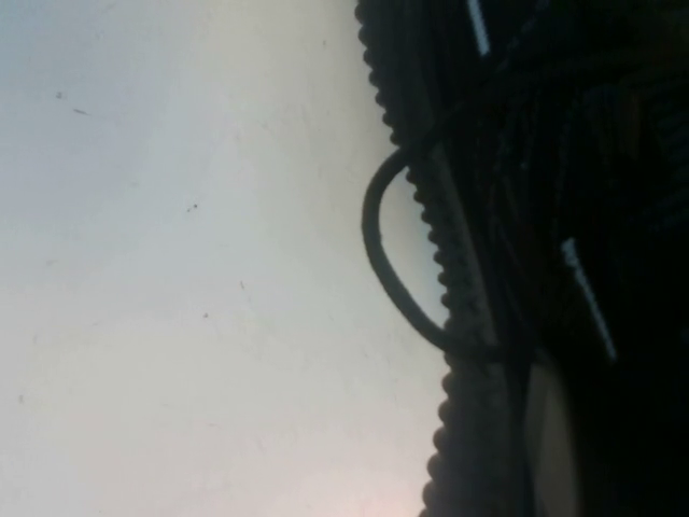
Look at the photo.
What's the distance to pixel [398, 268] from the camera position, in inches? 14.2 inches
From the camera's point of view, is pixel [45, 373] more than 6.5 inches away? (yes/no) yes
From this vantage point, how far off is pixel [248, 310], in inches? 13.0 inches
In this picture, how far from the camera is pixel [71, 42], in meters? 0.312 meters
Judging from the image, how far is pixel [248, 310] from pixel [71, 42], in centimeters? 15.4 centimeters
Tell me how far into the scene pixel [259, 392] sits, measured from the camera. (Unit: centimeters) 33.0 centimeters
